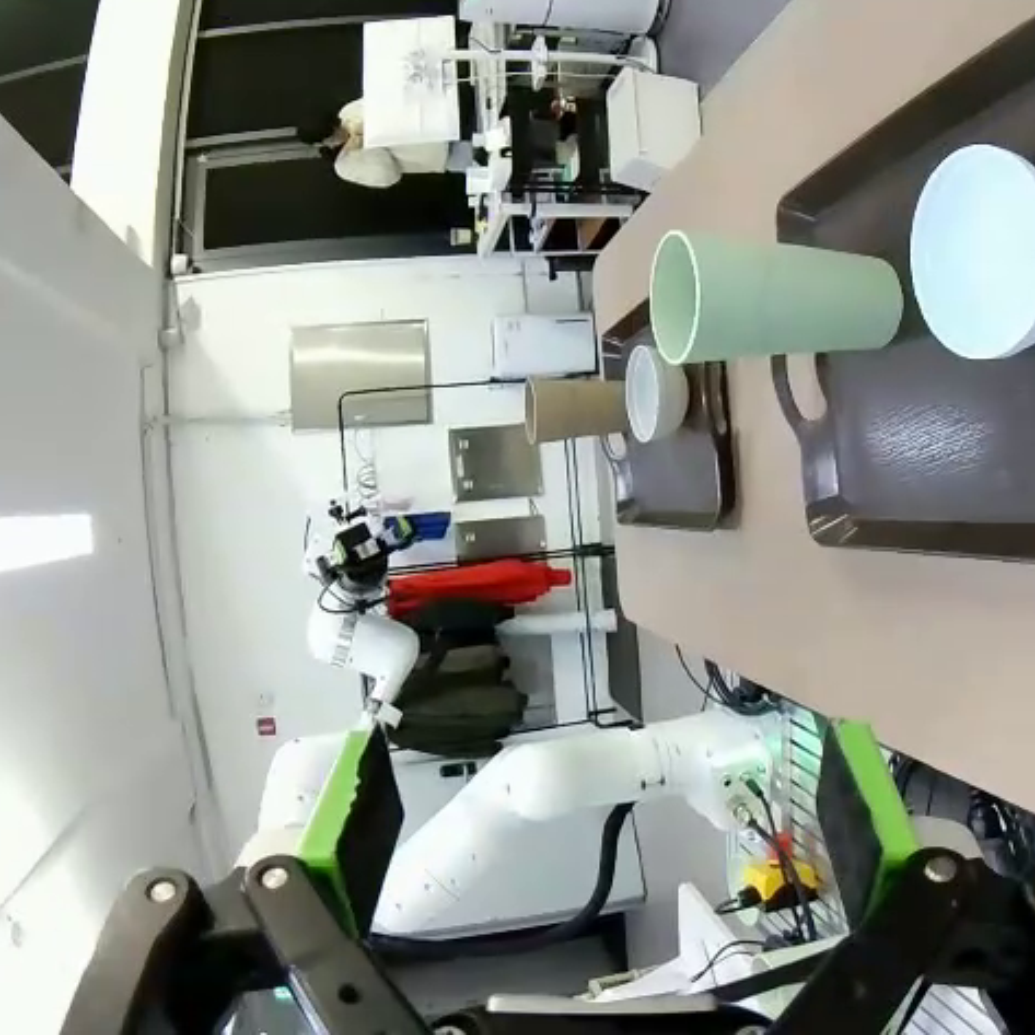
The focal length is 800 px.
Set the gripper width for the green cup: how wide is it? No need to be exact.

approximately 0.07 m

